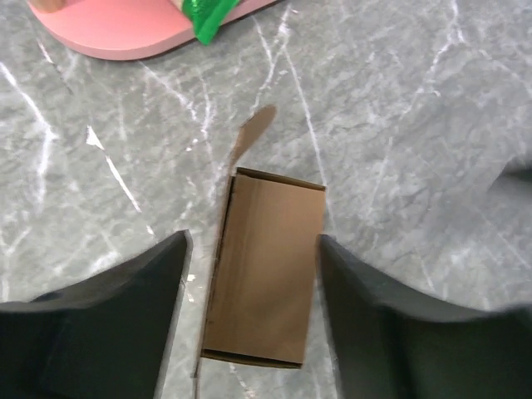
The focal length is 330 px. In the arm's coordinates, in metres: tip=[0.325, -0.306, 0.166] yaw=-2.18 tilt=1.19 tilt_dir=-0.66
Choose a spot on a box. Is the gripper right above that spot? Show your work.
Box: pixel (263, 273)
Spot straight below the gripper: (245, 255)
Offset right in the picture ≈ 0.011 m
Offset up in the picture ≈ -0.011 m
Picture right, in the arm's axes = (cos(yaw), sin(yaw)) = (cos(-2.18), sin(-2.18)) = (-0.572, -0.820)
Picture up, in the arm's axes = (-sin(yaw), cos(yaw)) = (0.820, -0.572)
Move = offset right * picture right + offset up * picture up = 0.011 * (-0.572, -0.820) + (-0.011) * (0.820, -0.572) = (-0.015, -0.003) m
Goal = tip + move = (0.325, -0.306) + (-0.015, -0.003) = (0.310, -0.309) m
Length of the move = sqrt((-0.015)^2 + (-0.003)^2) = 0.015 m
Lined up (within 0.02 m)? 0.015 < 0.02, so yes
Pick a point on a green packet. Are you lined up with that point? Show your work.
Green packet: pixel (208, 14)
Spot straight below the gripper: (245, 255)
Offset right in the picture ≈ -0.039 m
Offset up in the picture ≈ 0.227 m
Picture right, in the arm's axes = (cos(yaw), sin(yaw)) = (cos(-2.18), sin(-2.18)) = (-0.572, -0.820)
Picture up, in the arm's axes = (-sin(yaw), cos(yaw)) = (0.820, -0.572)
Move = offset right * picture right + offset up * picture up = -0.039 * (-0.572, -0.820) + 0.227 * (0.820, -0.572) = (0.208, -0.098) m
Goal = tip + move = (0.325, -0.306) + (0.208, -0.098) = (0.533, -0.404) m
Length of the move = sqrt(0.208^2 + (-0.098)^2) = 0.230 m
Lined up (within 0.02 m)? 0.230 >= 0.02, so no
